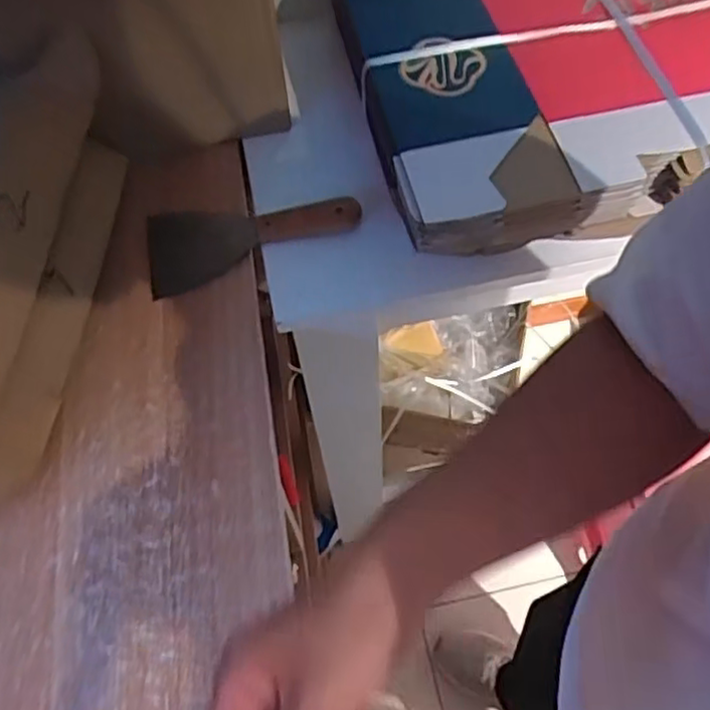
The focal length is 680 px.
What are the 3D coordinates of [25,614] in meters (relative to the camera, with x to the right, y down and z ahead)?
(-0.224, 0.176, 0.465)

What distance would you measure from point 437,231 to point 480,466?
0.22 metres

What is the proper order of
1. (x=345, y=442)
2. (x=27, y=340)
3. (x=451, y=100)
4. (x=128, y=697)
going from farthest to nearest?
(x=345, y=442), (x=451, y=100), (x=27, y=340), (x=128, y=697)

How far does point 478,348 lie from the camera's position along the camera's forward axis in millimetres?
1127

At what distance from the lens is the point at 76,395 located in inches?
21.12

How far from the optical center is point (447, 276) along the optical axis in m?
0.58

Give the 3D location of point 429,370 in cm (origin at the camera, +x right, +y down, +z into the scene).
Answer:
(12.4, 2.6, 112.9)

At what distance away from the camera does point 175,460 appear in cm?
52.1

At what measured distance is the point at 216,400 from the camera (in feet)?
1.77

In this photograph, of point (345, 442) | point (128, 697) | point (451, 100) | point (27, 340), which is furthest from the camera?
point (345, 442)

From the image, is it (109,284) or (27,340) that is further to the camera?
(109,284)

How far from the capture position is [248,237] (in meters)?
0.61

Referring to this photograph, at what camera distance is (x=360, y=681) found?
0.27m

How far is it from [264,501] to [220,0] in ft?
1.28

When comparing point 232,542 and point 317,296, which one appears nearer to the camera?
point 232,542

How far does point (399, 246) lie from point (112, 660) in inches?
14.84

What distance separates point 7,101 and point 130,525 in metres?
0.37

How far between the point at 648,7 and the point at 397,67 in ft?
0.80

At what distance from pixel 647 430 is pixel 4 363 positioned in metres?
0.41

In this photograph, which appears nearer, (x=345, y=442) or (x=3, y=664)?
(x=3, y=664)

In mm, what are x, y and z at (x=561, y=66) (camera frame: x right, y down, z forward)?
(191, -267, 634)

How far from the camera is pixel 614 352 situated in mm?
343

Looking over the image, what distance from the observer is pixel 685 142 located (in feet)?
1.92
